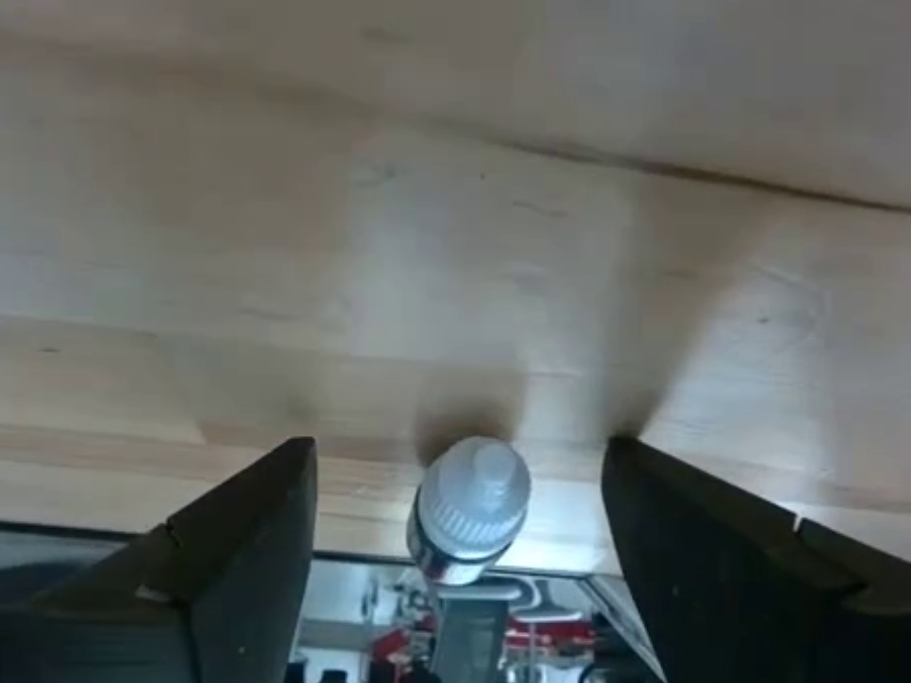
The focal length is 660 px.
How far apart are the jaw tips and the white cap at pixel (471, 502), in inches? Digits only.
0.4
